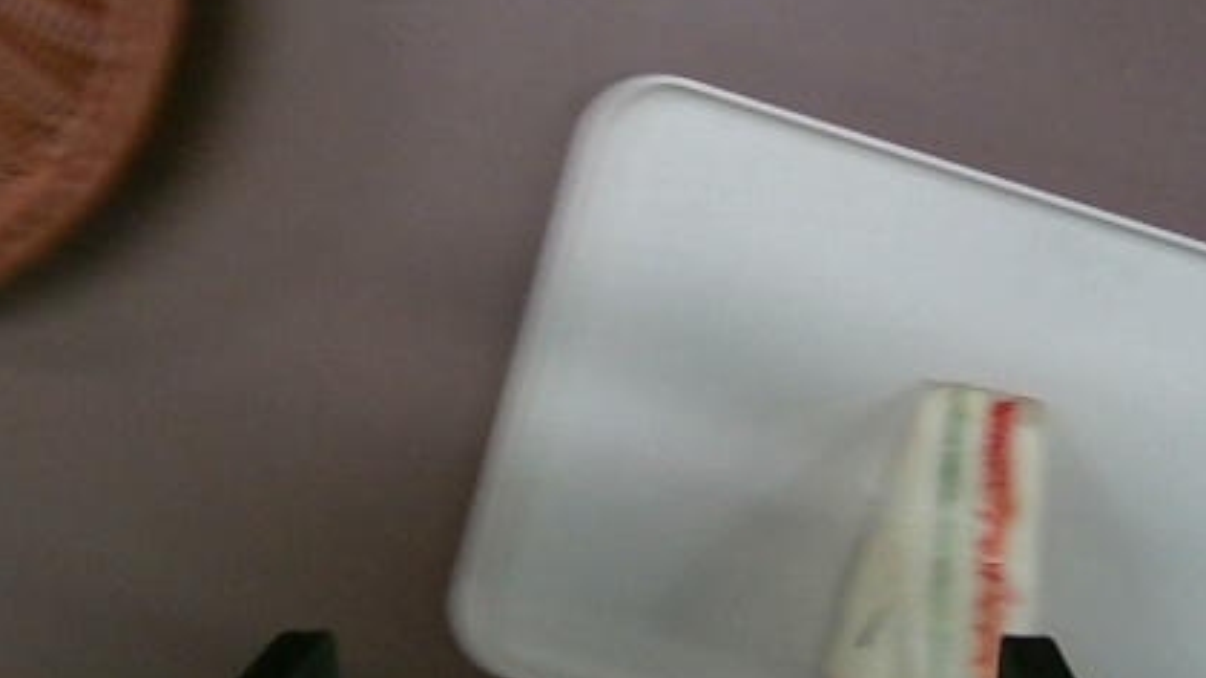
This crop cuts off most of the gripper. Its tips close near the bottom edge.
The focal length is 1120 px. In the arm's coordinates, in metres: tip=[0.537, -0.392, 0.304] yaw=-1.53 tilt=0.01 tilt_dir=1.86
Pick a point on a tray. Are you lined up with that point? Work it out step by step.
Tray: at (696, 305)
Going straight down, the gripper lands at: (735, 299)
Gap right in the picture ~ -0.016 m
Gap up in the picture ~ -0.002 m
Picture right, in the arm's axes = (cos(yaw), sin(yaw)) = (cos(-1.53), sin(-1.53)) = (0.041, -0.999)
Picture up, in the arm's axes = (-sin(yaw), cos(yaw)) = (0.999, 0.041)
Move = gap right * picture right + gap up * picture up = -0.016 * (0.041, -0.999) + (-0.002) * (0.999, 0.041) = (-0.003, 0.016) m
New position = tip + move = (0.537, -0.392) + (-0.003, 0.016) = (0.534, -0.376) m
Distance to move = sqrt((-0.003)**2 + 0.016**2) = 0.016 m
Lined up (within 0.02 m)? 0.016 < 0.02, so yes
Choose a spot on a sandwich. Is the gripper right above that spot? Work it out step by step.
Sandwich: at (949, 564)
Going straight down, the gripper lands at: (735, 299)
Gap right in the picture ~ 0.078 m
Gap up in the picture ~ -0.089 m
Picture right, in the arm's axes = (cos(yaw), sin(yaw)) = (cos(-1.53), sin(-1.53)) = (0.041, -0.999)
Picture up, in the arm's axes = (-sin(yaw), cos(yaw)) = (0.999, 0.041)
Move = gap right * picture right + gap up * picture up = 0.078 * (0.041, -0.999) + (-0.089) * (0.999, 0.041) = (-0.086, -0.082) m
New position = tip + move = (0.537, -0.392) + (-0.086, -0.082) = (0.451, -0.474) m
Distance to move = sqrt((-0.086)**2 + (-0.082)**2) = 0.119 m
Lined up (within 0.02 m)? 0.119 >= 0.02, so no
